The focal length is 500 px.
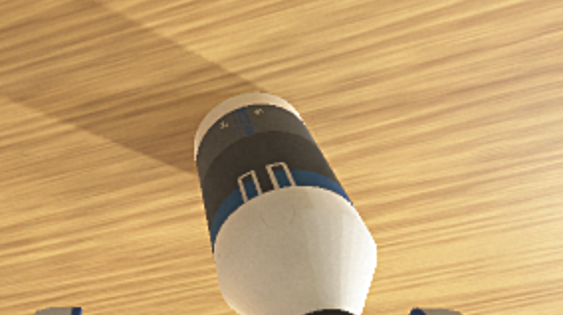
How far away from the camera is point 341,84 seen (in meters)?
0.29

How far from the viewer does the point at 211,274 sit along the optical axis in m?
0.34

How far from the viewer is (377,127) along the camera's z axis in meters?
0.31

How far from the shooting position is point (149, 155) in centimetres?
28.0

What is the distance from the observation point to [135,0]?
0.24 m

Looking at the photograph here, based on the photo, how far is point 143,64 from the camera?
10.00 inches

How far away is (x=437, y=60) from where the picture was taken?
29.6 cm
